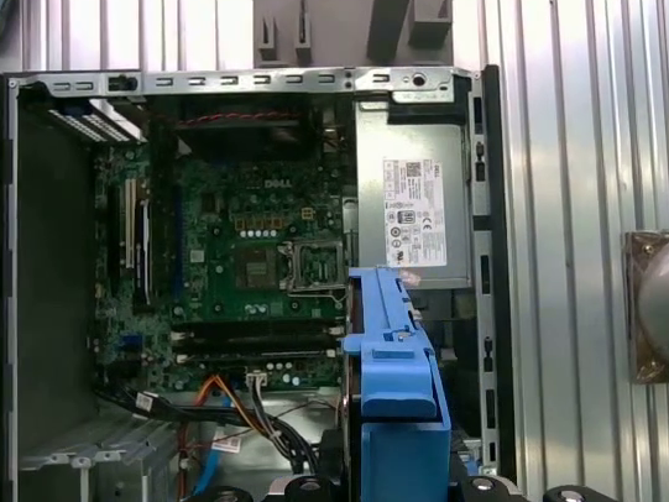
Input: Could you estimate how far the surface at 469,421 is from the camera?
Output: 13.9 in.
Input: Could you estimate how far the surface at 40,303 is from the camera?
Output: 14.8 in.
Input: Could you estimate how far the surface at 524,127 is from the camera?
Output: 20.5 in.
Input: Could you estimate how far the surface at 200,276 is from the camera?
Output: 19.1 in.
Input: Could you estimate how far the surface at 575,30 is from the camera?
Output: 20.7 in.
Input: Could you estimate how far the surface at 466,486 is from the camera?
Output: 4.3 in.
